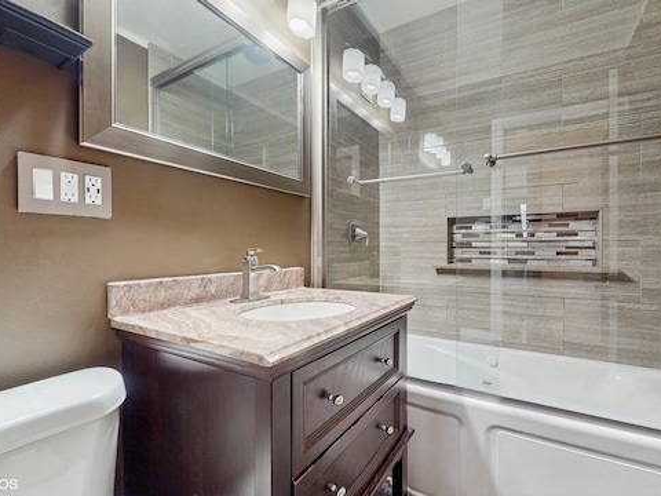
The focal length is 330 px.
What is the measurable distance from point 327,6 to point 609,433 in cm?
224

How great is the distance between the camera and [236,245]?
4.12 ft

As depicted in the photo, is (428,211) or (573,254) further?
(428,211)

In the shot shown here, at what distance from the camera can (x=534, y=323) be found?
181cm

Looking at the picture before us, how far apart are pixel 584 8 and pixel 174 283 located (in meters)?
2.37

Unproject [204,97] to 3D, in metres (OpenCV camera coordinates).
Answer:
(-0.44, -0.53, 1.16)

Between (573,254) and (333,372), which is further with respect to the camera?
(573,254)

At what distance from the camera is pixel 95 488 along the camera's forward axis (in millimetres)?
660

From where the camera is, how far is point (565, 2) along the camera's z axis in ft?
5.59

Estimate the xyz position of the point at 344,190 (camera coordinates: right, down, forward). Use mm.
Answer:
(93, -340, 1928)

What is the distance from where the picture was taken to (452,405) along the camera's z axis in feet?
4.08

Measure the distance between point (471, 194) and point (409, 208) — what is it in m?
0.41

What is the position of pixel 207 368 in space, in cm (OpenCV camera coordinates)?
(-25, 25, 69)

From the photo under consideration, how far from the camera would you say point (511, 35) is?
1.84 m

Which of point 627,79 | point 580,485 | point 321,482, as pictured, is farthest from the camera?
point 627,79

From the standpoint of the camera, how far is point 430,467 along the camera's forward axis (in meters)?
1.28

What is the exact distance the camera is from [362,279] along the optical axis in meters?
2.07

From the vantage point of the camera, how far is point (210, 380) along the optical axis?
682 millimetres

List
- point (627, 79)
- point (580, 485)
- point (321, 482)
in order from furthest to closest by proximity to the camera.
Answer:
point (627, 79) → point (580, 485) → point (321, 482)

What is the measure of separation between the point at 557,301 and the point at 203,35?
210cm

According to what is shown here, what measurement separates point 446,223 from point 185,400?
1.80 meters

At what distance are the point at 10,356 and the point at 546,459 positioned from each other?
1.55 m

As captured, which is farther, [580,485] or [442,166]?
[442,166]
